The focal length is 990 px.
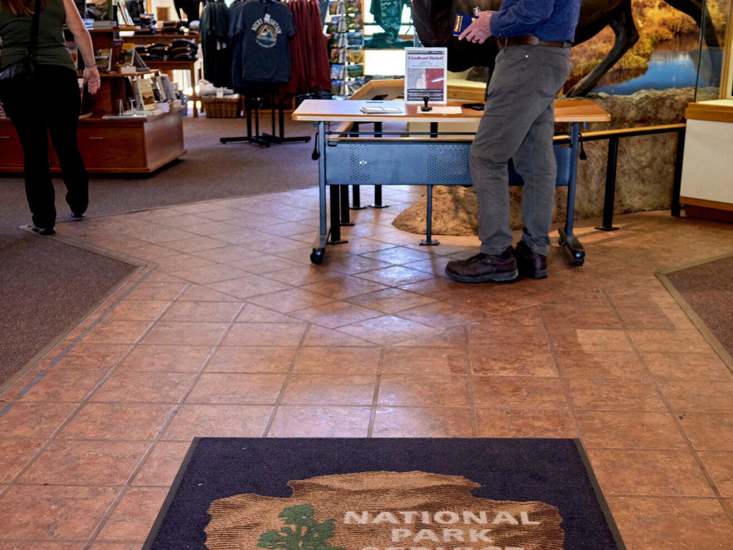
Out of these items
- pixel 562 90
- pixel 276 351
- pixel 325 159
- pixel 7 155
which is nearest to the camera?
pixel 276 351

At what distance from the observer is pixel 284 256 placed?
5.19m

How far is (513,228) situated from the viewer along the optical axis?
5675mm

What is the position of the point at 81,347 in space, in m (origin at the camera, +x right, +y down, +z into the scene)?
(-1.08, 0.28, 3.77)

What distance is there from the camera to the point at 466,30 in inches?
177

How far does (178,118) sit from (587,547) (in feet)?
22.7

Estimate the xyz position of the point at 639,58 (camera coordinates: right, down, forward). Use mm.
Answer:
(1684, -1328, 6095)

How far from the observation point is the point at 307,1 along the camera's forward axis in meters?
9.42

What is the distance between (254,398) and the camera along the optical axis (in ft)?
10.6

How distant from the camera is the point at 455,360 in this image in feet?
11.8

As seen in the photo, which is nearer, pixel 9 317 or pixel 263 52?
pixel 9 317

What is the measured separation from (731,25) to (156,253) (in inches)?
145

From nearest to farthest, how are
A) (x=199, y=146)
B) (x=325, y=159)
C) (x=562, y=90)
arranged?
1. (x=325, y=159)
2. (x=562, y=90)
3. (x=199, y=146)

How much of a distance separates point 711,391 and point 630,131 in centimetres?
292

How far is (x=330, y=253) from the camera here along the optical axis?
527cm

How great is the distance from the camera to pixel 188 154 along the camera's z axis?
907 centimetres

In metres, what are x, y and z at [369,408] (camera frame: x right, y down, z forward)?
(0.01, 0.43, 3.14)

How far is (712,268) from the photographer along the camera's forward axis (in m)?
4.93

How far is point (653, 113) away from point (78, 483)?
466 cm

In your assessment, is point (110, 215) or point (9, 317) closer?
point (9, 317)

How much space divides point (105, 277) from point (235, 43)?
4650 mm

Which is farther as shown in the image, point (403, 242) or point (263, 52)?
point (263, 52)

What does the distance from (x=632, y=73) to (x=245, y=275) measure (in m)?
2.87
